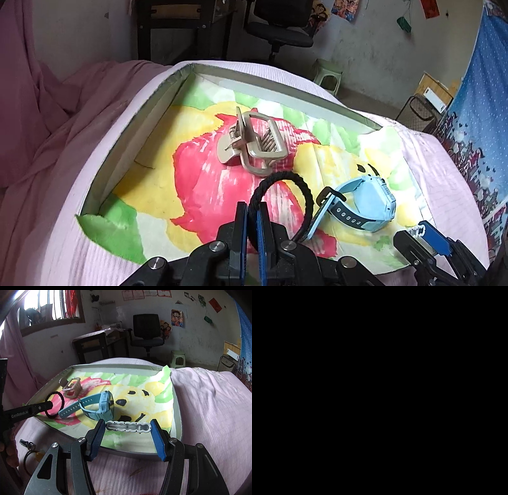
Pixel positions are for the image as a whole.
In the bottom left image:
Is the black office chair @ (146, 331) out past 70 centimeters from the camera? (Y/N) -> Y
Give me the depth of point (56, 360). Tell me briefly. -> From the viewpoint of this photo, point (56, 360) is 65.6 centimeters away.
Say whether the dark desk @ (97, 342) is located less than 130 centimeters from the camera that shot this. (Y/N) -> Y
